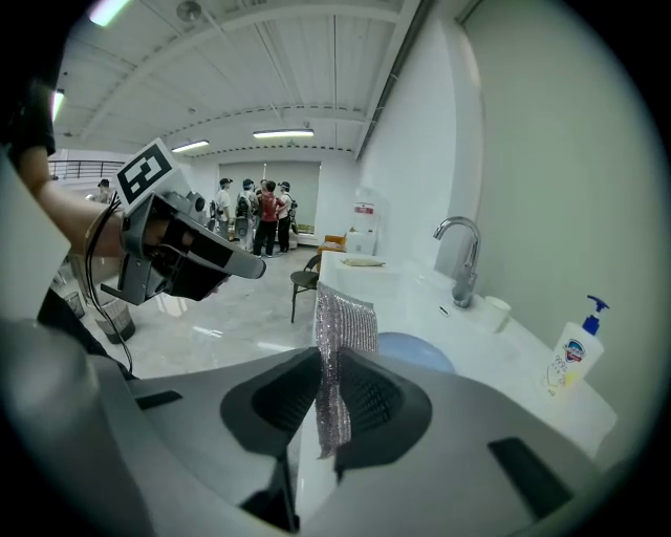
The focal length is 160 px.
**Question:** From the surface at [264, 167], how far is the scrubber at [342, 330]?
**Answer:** 183.1 inches.

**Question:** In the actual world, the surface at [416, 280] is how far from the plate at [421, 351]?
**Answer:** 11.4 inches.

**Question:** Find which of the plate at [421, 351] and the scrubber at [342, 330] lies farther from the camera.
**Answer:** The plate.

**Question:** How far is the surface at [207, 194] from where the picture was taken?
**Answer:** 140.4 inches.

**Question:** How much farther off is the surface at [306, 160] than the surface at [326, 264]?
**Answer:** 110.8 inches.

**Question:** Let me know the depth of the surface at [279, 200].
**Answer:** 121.4 inches.

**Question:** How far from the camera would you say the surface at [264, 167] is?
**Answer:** 137.9 inches.

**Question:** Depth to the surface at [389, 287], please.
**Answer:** 27.0 inches.

